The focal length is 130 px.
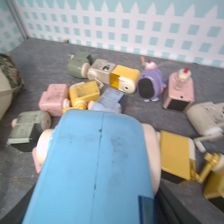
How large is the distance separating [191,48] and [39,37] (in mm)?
785

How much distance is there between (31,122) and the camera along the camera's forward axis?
0.272m

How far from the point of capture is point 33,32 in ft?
2.263

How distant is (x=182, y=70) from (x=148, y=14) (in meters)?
0.291

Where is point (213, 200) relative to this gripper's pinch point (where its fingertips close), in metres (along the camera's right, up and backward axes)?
(0.183, -0.094, -0.140)

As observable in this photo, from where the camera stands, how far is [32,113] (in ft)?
0.940

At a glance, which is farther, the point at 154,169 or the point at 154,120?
the point at 154,120

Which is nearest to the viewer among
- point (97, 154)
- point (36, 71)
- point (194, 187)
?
point (97, 154)

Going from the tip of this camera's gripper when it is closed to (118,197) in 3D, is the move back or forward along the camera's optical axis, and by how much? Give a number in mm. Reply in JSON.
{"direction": "back", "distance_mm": 36}

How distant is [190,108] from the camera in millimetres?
333

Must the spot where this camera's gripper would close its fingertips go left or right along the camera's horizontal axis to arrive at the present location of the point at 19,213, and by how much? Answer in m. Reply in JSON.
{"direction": "left", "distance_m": 0.039}

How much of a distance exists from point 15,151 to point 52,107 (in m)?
0.134

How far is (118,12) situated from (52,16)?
343 mm

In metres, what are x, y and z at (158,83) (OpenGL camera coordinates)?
(0.124, 0.071, -0.348)

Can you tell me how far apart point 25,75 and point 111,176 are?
566mm

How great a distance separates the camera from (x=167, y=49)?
21.47 inches

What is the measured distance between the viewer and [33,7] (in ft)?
1.941

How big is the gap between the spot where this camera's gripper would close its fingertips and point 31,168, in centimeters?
25.7

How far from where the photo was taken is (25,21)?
2.158ft

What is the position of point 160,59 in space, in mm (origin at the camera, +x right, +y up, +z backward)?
(199, 206, -540)

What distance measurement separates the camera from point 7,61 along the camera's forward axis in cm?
34.0

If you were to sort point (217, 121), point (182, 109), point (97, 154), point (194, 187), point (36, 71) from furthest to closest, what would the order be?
point (36, 71) → point (182, 109) → point (217, 121) → point (194, 187) → point (97, 154)

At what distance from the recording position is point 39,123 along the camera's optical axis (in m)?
0.274

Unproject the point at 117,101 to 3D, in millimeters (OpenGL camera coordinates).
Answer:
(13, 25, -317)

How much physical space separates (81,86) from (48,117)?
124 mm

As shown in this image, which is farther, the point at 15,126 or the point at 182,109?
the point at 182,109

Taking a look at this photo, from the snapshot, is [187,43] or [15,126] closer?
[15,126]
